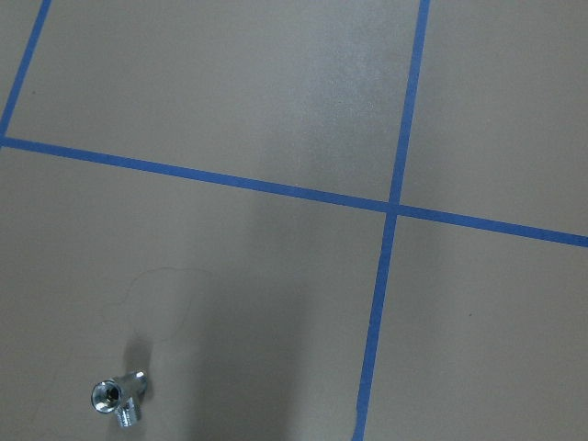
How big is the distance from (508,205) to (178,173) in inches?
12.43

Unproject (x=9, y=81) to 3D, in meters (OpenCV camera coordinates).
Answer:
(-0.299, -0.145, 0.443)

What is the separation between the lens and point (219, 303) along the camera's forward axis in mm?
390

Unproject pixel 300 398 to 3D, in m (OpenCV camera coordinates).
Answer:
(0.006, 0.157, 0.372)

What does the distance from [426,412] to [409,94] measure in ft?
0.974

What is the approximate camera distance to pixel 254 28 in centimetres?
44.2

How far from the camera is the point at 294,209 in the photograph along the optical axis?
404 millimetres

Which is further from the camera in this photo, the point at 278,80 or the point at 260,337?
the point at 278,80

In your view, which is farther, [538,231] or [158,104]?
[158,104]

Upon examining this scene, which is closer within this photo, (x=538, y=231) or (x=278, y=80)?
(x=538, y=231)

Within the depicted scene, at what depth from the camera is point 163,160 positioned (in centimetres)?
41.9

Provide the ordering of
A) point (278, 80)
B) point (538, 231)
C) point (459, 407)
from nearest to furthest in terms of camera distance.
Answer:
point (459, 407) < point (538, 231) < point (278, 80)

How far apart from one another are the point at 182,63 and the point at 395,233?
27.7 centimetres

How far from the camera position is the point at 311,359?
14.87 inches

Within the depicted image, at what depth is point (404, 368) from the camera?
1.224ft

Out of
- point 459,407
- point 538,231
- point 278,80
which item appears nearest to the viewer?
point 459,407

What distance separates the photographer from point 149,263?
0.400 metres

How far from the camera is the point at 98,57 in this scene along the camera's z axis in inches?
17.48

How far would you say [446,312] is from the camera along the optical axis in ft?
1.247

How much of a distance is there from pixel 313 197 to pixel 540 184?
0.701 ft

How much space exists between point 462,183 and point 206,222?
0.809 feet

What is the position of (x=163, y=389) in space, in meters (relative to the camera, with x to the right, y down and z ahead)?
(-0.117, 0.152, 0.379)

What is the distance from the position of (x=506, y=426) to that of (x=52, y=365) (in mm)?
406
